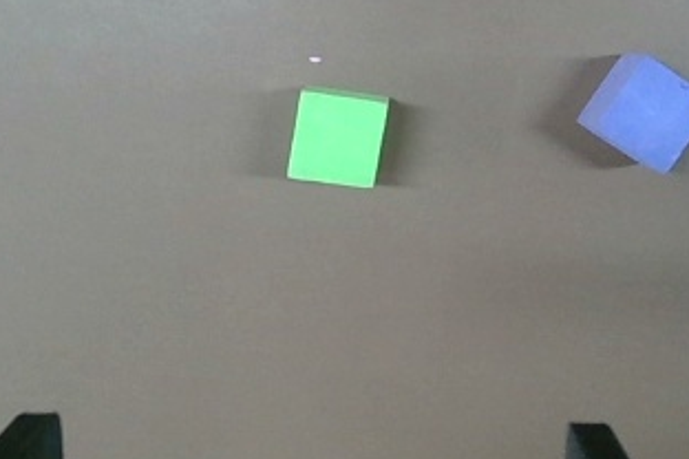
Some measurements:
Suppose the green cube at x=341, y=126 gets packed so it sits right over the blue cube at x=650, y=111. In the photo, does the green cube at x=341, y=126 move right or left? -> right
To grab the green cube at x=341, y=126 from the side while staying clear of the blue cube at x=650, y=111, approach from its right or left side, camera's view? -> left
